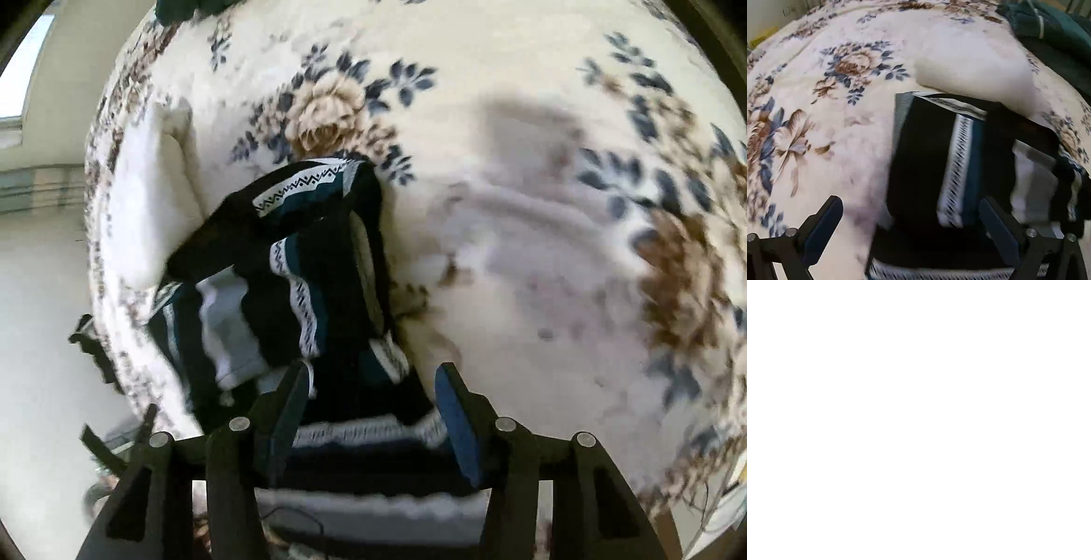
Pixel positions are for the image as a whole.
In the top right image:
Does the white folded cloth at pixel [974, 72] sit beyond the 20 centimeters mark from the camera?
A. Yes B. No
A.

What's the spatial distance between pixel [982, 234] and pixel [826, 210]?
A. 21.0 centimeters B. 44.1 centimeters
A.

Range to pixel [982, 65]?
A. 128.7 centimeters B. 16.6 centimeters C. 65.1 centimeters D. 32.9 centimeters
D.

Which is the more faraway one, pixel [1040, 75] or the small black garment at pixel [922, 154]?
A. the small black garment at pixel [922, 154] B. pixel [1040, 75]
B.

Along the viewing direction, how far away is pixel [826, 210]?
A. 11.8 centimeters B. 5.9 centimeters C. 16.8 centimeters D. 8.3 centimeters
D.

